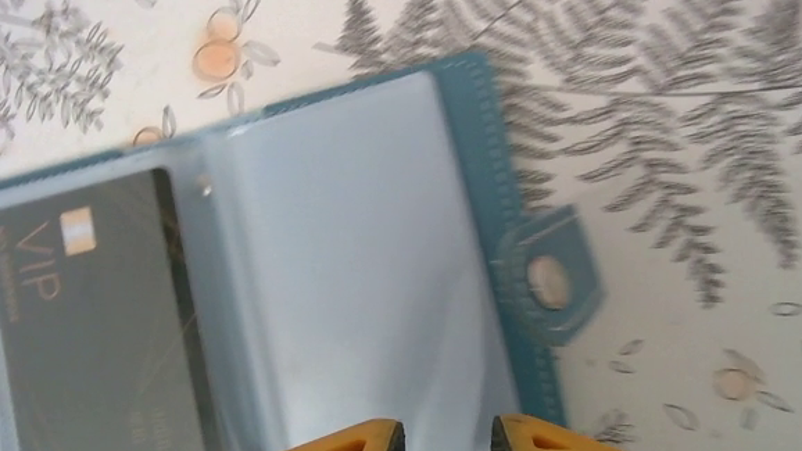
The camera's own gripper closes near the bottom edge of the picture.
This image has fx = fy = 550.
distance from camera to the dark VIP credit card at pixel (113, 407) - 140 mm
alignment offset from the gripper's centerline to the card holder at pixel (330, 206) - 28 mm to the left and 22 mm up
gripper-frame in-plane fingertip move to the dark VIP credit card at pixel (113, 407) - 86 mm to the left and 27 mm down
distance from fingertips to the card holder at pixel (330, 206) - 65 mm
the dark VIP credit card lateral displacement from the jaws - 86 mm to the left
